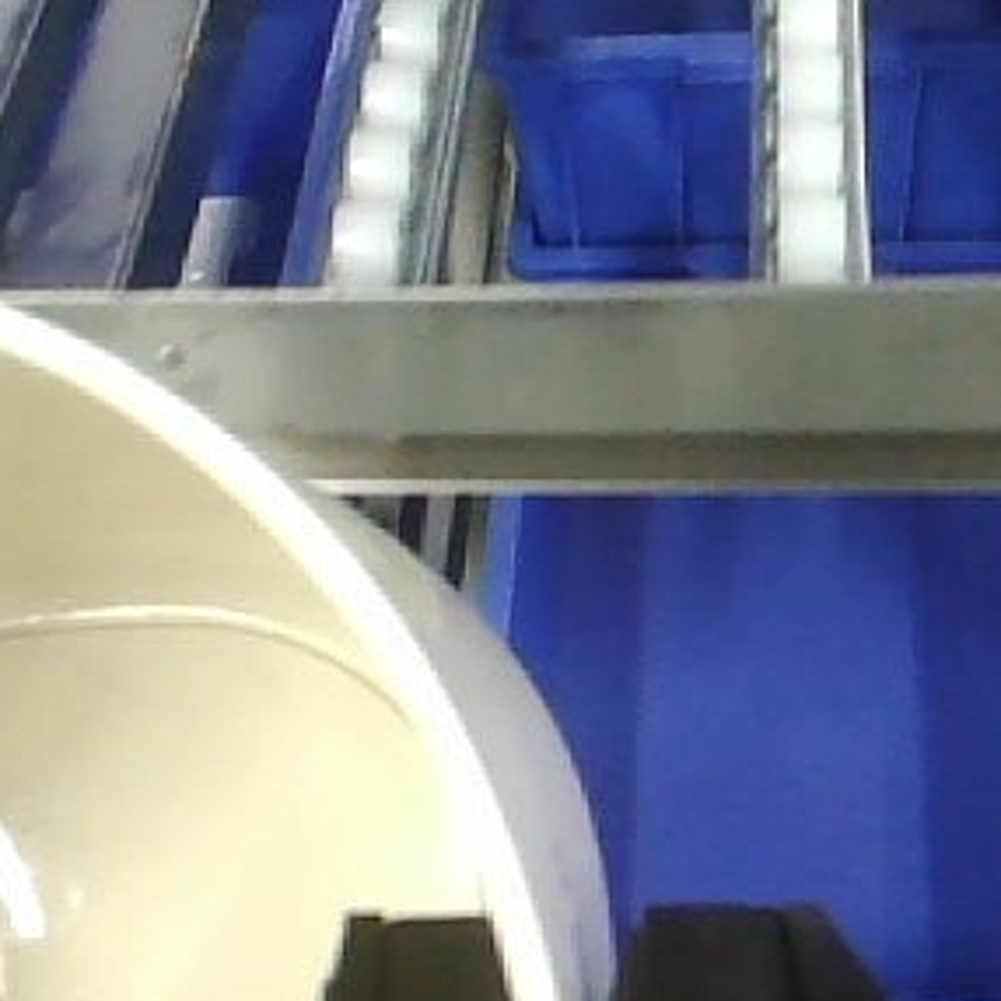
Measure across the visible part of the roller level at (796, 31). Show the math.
Real size ≈ 3.7 cm
Edge pixels: (757, 31), (862, 31)
Size in the image = 862 - 757 = 105 px
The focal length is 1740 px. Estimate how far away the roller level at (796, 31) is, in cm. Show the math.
Depth = focal length · real size / size in the image = 1740 · 3.7 / 105 = 61.3 cm
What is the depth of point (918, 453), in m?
0.540
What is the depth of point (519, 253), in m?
1.048
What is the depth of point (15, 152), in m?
0.639
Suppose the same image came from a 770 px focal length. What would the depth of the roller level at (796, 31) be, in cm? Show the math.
Depth = focal length · real size / size in the image = 770 · 3.7 / 105 = 27.1 cm
